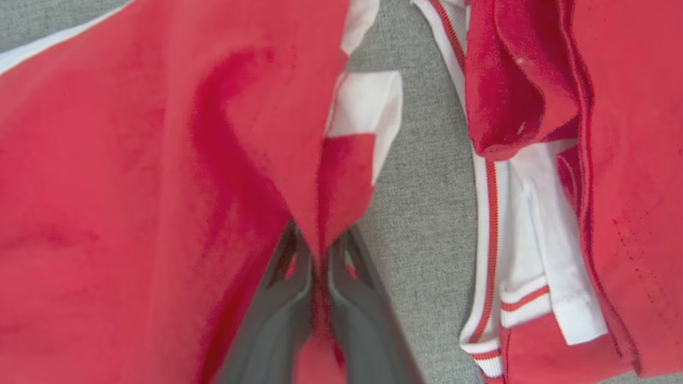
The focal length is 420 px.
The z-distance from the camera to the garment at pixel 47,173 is 145 millimeters.
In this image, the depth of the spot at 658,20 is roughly 123 millimeters.
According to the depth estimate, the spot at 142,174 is 141 millimeters from the camera.
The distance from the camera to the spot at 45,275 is 152 millimeters.
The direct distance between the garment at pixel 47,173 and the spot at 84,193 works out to 15 millimeters.
